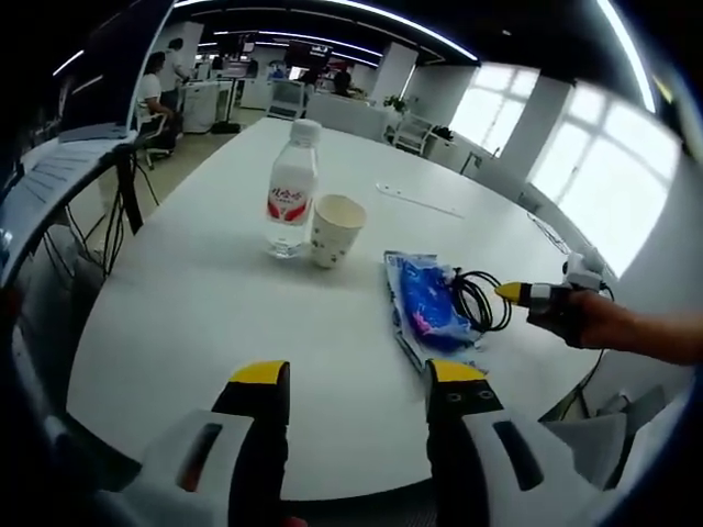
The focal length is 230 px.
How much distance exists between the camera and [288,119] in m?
2.267

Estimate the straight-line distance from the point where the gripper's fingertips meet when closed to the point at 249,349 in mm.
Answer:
134

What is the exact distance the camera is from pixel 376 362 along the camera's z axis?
0.774ft

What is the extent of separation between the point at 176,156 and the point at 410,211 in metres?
2.702

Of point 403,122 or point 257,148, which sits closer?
point 257,148

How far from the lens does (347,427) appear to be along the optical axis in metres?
0.175

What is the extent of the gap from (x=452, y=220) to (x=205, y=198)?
1.930 ft

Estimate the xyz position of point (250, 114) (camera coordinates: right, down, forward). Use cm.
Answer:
(-207.0, -283.0, 345.4)

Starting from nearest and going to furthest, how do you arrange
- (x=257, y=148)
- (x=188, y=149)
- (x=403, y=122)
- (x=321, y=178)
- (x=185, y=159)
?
1. (x=321, y=178)
2. (x=257, y=148)
3. (x=185, y=159)
4. (x=188, y=149)
5. (x=403, y=122)

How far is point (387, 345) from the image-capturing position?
25.7 cm

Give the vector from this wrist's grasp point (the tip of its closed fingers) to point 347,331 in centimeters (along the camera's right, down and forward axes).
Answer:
(-1.0, 2.8, 13.1)

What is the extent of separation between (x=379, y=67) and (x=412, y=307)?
6076 mm

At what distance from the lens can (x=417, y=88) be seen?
4.759 metres

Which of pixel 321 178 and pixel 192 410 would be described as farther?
pixel 321 178

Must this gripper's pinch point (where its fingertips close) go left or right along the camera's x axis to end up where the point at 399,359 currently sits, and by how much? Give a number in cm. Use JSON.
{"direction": "right", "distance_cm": 4.9}

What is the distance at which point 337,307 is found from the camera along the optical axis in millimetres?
275

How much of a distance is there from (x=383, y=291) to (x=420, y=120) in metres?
3.410

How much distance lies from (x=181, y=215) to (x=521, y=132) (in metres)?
3.618

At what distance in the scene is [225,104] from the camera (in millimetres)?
2564

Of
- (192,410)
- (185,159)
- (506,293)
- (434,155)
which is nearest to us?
(192,410)

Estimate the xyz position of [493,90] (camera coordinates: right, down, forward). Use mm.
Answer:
(2328, -2960, 2670)

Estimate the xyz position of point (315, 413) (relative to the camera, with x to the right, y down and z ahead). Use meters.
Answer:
(-0.039, 0.138, 0.177)

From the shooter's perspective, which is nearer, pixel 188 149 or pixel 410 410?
pixel 410 410

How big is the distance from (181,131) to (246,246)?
11.547 feet

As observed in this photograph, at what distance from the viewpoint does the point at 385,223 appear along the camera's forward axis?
0.454 metres

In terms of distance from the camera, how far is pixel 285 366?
101 mm

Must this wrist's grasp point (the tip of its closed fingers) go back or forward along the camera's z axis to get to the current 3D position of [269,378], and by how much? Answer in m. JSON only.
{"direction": "back", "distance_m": 0.035}
